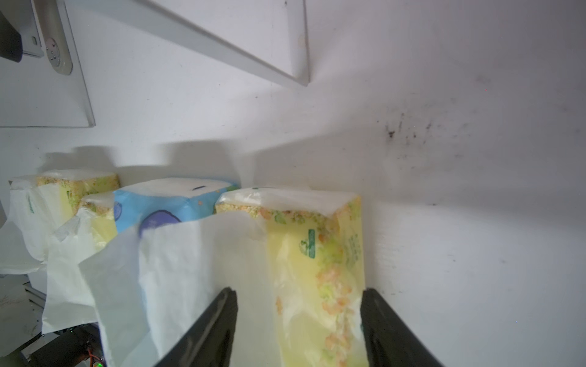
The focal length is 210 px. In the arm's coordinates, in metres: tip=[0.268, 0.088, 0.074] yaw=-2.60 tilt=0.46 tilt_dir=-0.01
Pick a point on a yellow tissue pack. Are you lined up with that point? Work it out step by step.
Yellow tissue pack: at (312, 222)
Going straight down, the gripper lands at: (313, 267)
Error right in the picture ≈ -0.003 m
Error up in the picture ≈ 0.025 m
Picture right, in the arm's axes = (cos(yaw), sin(yaw)) = (cos(-2.60), sin(-2.60)) = (-0.857, -0.516)
Picture up, in the arm's axes = (-sin(yaw), cos(yaw)) = (0.516, -0.857)
Move = error right · picture right + error up · picture up = -0.003 · (-0.857, -0.516) + 0.025 · (0.516, -0.857) = (0.015, -0.020) m
Target = tip + move = (0.268, 0.088) + (0.015, -0.020) = (0.283, 0.068) m
Distance to move = √(0.015² + (-0.020)²) = 0.025 m
Lined up (within 0.02 m)? 0.025 ≥ 0.02, so no
